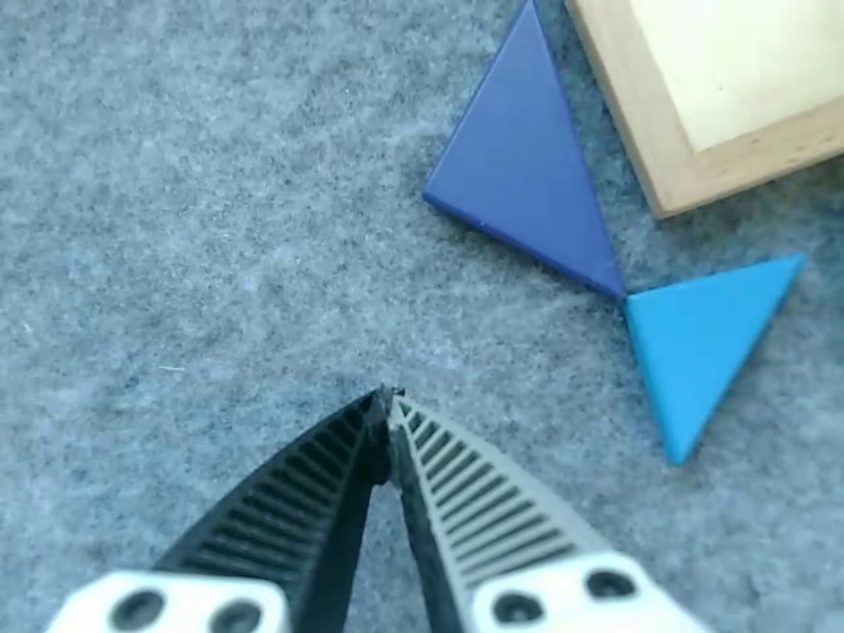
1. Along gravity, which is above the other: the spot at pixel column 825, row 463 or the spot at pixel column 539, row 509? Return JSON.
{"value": "spot at pixel column 539, row 509"}
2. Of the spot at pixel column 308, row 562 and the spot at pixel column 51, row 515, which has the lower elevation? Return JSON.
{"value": "spot at pixel column 51, row 515"}
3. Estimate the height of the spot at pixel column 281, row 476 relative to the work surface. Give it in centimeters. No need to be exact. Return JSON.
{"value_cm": 4}
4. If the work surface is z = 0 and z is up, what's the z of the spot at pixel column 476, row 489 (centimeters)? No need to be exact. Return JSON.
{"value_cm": 4}
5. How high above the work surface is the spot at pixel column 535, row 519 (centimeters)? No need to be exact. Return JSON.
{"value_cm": 4}
